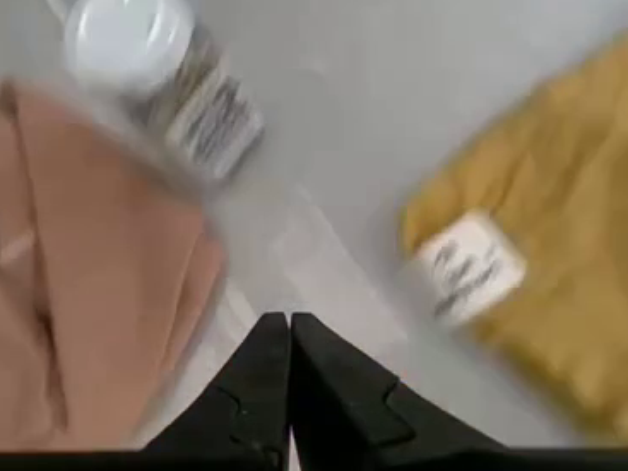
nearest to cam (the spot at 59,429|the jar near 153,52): The jar near 153,52
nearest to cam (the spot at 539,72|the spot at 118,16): The spot at 118,16
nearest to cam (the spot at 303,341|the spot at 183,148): The spot at 303,341
